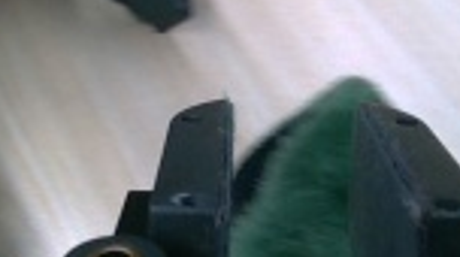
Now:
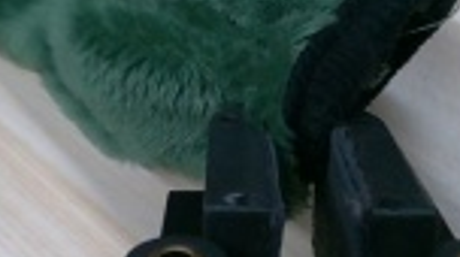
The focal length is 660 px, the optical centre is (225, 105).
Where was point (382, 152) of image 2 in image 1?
on the gripper
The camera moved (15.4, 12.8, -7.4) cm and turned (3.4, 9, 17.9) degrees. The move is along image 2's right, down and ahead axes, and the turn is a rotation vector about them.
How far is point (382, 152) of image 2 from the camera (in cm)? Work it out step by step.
In image 1: it moves with the camera, so can't triangulate
Depth by eye ≈ 8.4 cm
